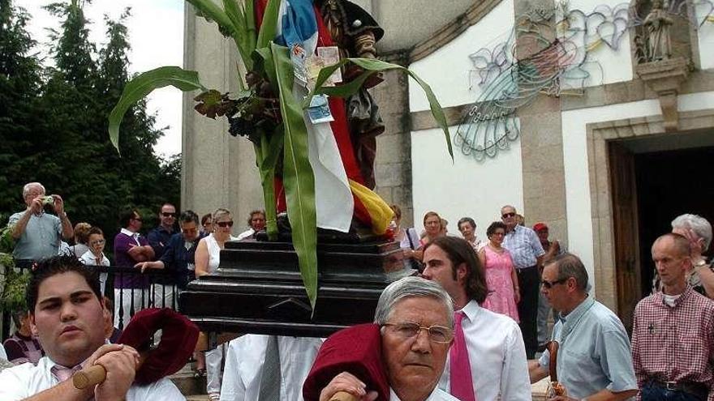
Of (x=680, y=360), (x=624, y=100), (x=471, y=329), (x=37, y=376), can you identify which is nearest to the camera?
(x=37, y=376)

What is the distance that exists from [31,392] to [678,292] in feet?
10.8

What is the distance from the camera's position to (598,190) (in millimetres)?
10000

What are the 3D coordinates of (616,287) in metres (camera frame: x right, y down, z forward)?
(3.45, 1.17, 9.87)

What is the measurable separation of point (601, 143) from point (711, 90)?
150 cm

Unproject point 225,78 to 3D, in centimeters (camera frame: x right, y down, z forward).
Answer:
(-224, -208, 1260)

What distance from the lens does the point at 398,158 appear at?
36.7 ft

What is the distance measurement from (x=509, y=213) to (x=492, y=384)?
6.68 meters

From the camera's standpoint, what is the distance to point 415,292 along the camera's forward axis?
220cm

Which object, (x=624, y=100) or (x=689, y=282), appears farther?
(x=624, y=100)

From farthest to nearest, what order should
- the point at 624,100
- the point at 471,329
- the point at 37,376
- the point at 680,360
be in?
1. the point at 624,100
2. the point at 680,360
3. the point at 471,329
4. the point at 37,376

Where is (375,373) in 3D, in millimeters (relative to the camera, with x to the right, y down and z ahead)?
(47, 449, 1927)

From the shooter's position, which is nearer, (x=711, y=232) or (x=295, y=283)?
(x=295, y=283)

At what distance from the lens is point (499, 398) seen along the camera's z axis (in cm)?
298

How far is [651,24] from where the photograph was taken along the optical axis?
9.60 m

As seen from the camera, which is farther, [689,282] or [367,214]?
[689,282]

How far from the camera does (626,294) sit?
10.1m

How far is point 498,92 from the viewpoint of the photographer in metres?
10.6

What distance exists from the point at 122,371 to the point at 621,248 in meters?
9.14

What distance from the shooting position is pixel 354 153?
3.03 m

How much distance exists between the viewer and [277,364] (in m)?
3.01

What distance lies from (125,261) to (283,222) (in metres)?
5.89

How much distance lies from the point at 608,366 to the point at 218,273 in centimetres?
200
